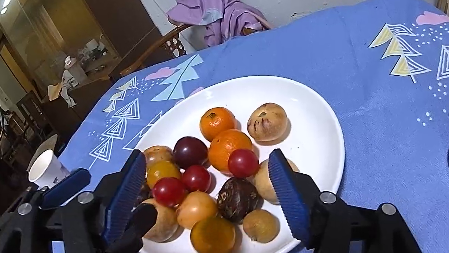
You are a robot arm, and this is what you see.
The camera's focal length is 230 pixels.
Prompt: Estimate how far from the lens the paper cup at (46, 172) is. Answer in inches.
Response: 11.2 inches

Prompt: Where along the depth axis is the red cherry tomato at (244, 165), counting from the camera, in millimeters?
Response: 185 millimeters

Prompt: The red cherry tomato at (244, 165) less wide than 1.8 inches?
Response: Yep

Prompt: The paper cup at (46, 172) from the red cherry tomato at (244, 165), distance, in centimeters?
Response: 31.7 centimeters

